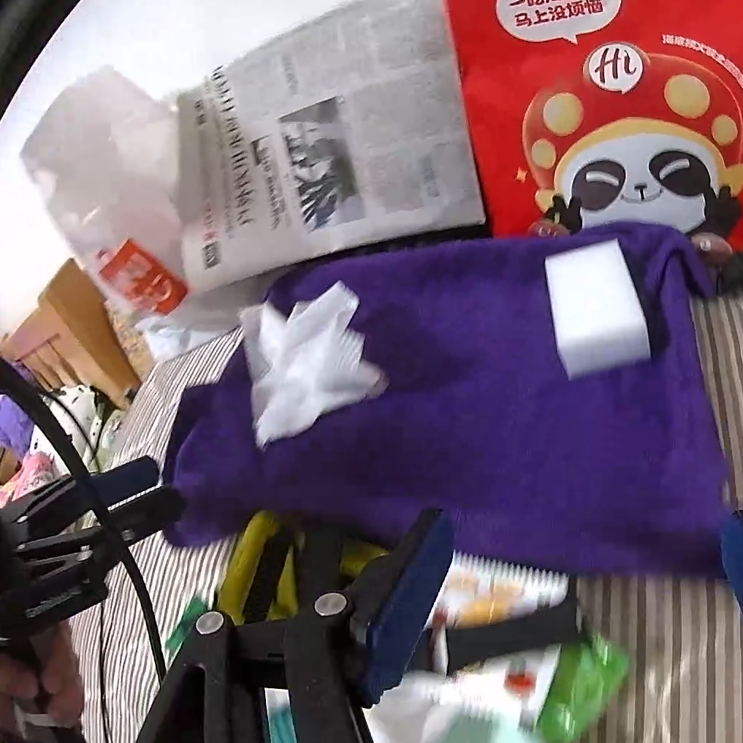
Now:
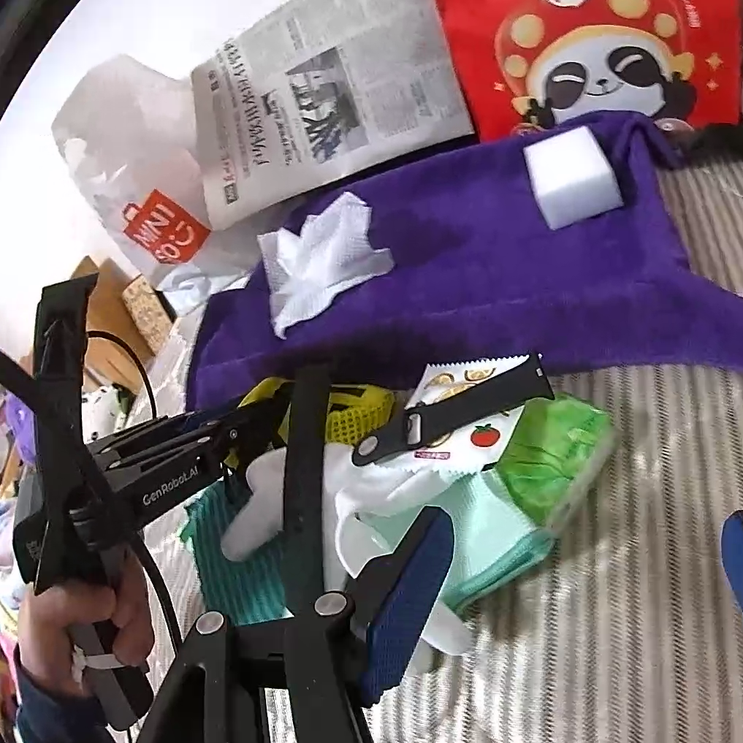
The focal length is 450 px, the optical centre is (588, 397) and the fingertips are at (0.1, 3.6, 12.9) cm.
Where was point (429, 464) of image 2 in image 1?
[460, 703]
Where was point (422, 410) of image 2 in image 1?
[448, 626]
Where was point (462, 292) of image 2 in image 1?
[465, 447]
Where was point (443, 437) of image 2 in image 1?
[473, 666]
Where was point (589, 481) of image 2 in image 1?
[602, 709]
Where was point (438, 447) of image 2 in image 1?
[468, 680]
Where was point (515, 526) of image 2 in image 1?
out of view
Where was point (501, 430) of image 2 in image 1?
[536, 681]
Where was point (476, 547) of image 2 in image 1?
out of view
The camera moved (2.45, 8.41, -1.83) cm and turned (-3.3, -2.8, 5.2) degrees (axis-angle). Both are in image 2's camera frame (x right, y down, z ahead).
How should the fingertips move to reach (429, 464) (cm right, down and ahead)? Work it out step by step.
Same point in image 1: (460, 703)
Lens distortion: too large to triangulate
Depth by eye ≈ 16.5 cm
Right of the camera ≈ -6.1 cm
Down from the camera ≈ 2.6 cm
Offset = (right, down, depth) - fingertips = (-6.1, 2.6, 16.5) - (0.1, 3.6, 12.9) = (-6.2, -1.0, 3.6) cm
Would the fingertips close on that exact spot? no
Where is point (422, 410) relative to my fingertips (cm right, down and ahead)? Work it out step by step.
Same point in image 1: (448, 626)
Lens distortion: too large to triangulate
Depth by eye ≈ 18.3 cm
Right of the camera ≈ -7.1 cm
Down from the camera ≈ 0.5 cm
Offset = (right, down, depth) - fingertips = (-7.1, 0.5, 18.3) - (0.1, 3.6, 12.9) = (-7.2, -3.1, 5.4) cm
Would the fingertips close on that exact spot? no
